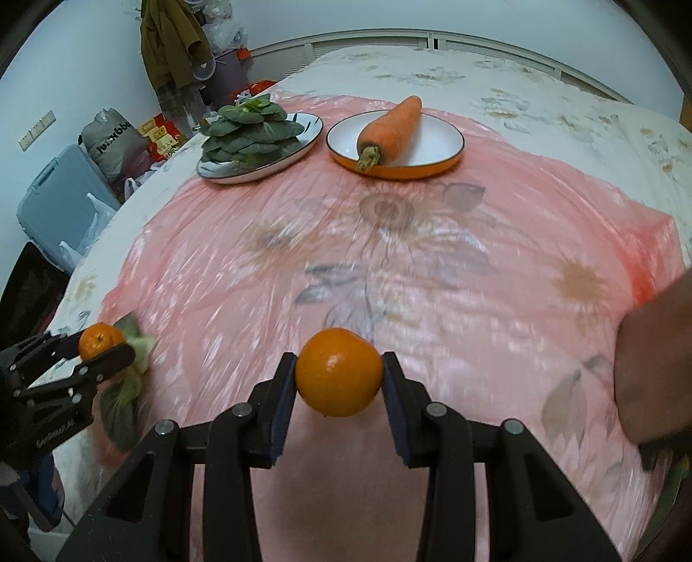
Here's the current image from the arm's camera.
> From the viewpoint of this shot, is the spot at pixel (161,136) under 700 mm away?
No
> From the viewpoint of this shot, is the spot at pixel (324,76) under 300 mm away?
No
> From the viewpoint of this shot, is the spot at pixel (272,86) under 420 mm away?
No
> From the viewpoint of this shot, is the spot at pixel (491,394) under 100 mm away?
No
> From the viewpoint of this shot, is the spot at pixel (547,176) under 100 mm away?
No
